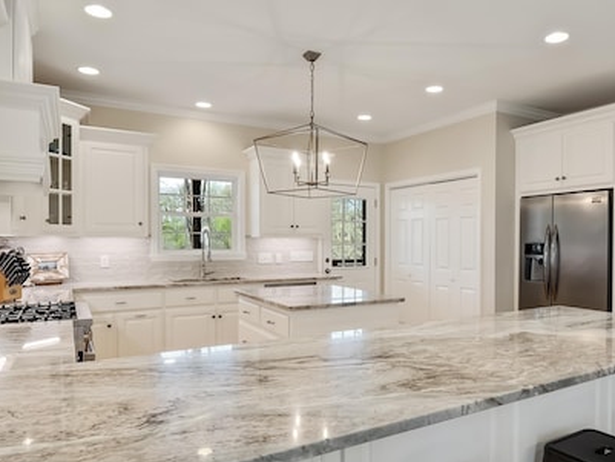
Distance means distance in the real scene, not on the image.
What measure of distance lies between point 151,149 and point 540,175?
3.91 meters

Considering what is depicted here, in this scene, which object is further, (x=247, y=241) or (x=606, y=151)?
(x=247, y=241)

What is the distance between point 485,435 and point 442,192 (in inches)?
163

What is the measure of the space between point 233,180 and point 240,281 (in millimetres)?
1251

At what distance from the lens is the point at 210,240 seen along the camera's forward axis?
544cm

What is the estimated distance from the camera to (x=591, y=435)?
1531 millimetres

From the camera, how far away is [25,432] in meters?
0.96

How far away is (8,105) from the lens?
7.53 ft

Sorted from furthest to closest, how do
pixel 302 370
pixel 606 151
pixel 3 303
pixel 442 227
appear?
pixel 442 227, pixel 606 151, pixel 3 303, pixel 302 370

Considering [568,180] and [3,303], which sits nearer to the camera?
[3,303]

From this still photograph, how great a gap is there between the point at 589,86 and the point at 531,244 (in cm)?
150

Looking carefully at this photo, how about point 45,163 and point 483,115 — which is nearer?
point 45,163

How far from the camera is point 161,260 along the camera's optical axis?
515cm

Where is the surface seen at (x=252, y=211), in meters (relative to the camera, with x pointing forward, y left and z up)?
(5.45, 0.59, 0.22)

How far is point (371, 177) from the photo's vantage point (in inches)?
247

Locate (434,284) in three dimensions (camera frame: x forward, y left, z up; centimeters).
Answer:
(541, -150, -63)

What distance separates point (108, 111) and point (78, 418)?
4.48 metres

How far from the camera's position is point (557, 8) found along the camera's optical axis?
2.69 meters

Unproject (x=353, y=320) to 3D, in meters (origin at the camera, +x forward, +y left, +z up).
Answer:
(3.30, -0.33, -0.62)

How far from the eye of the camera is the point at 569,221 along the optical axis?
4.02 meters

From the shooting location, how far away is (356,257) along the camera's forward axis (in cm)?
626

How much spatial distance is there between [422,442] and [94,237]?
4183 mm

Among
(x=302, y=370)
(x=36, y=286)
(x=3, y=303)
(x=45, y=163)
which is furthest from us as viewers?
(x=36, y=286)
